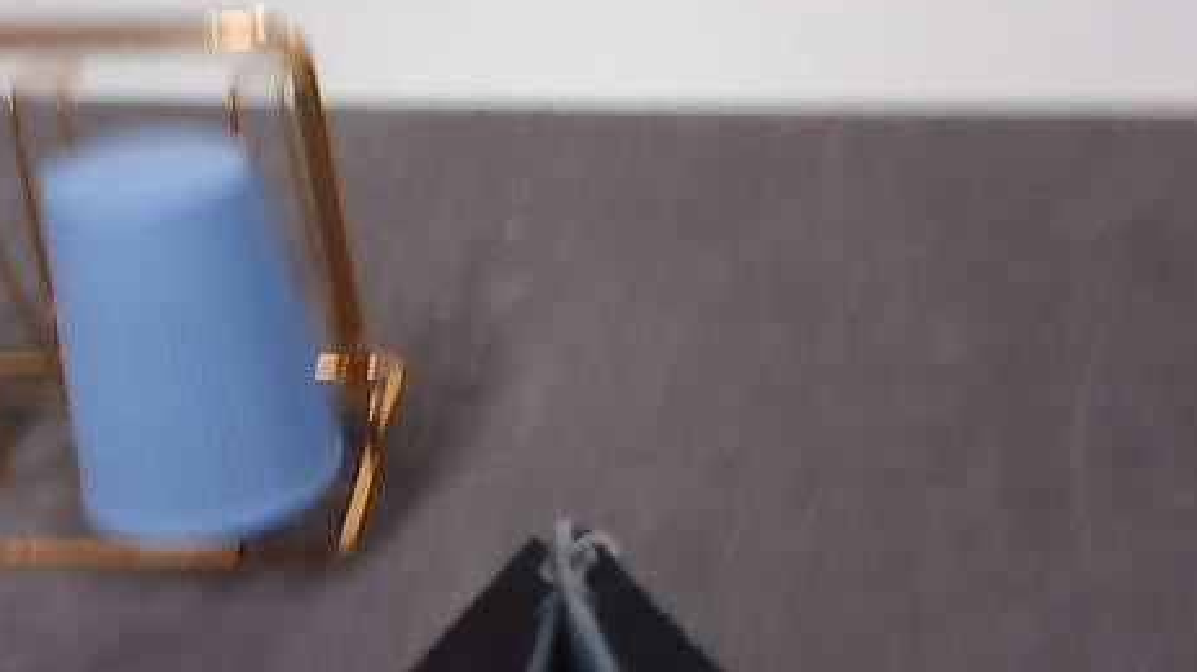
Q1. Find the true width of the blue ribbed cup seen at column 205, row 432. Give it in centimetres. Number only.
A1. 6.9

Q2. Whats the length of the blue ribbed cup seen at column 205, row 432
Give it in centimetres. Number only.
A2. 12.4

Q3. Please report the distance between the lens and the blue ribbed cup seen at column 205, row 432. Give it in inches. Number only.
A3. 13.4

